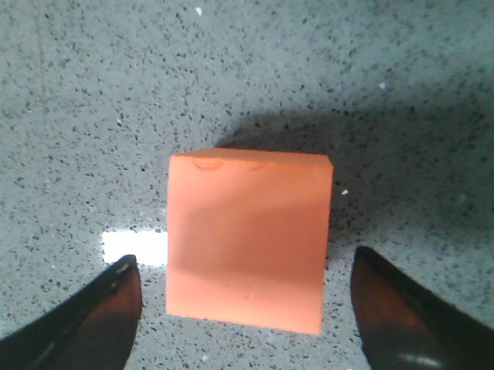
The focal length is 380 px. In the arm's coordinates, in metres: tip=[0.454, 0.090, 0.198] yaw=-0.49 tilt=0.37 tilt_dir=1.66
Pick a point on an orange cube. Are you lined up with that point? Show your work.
Orange cube: at (249, 210)
Going straight down, the gripper lands at: (266, 260)
Error right in the image ≈ -0.005 m
Error up in the image ≈ 0.019 m
Image right, in the arm's axes = (cos(yaw), sin(yaw)) = (cos(-0.49), sin(-0.49)) = (0.882, -0.471)
Image up, in the arm's axes = (-sin(yaw), cos(yaw)) = (0.471, 0.882)
Move = error right × image right + error up × image up = -0.005 × (0.882, -0.471) + 0.019 × (0.471, 0.882) = (0.005, 0.019) m
New position = tip + move = (0.454, 0.090) + (0.005, 0.019) = (0.459, 0.109) m
Distance to move = √(0.005² + 0.019²) = 0.01965 m
Lined up (within 0.02 m)? 0.01965 < 0.02, so yes
